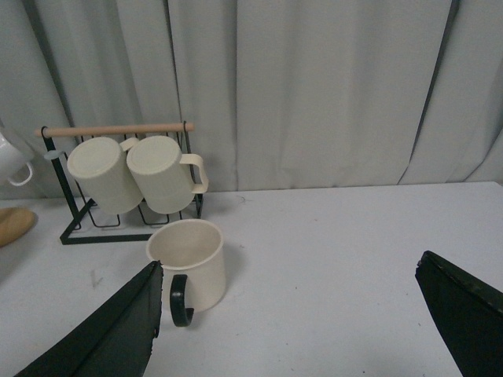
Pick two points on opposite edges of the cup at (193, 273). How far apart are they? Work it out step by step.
Physical size ≈ 12.1 cm
Edge pixels: (177, 221), (205, 310)
Size in pixels = √((205 − 177)² + (310 − 221)²) = 93 px
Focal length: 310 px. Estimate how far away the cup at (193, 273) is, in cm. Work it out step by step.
Distance = focal length × physical size / size in pixels = 310 × 12.1 / 93 = 40.3 cm
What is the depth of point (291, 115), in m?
0.541
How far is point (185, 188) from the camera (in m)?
0.473
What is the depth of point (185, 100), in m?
0.514
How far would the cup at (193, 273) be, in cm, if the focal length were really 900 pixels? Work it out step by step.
Distance = focal length × physical size / size in pixels = 900 × 12.1 / 93 = 117.1 cm
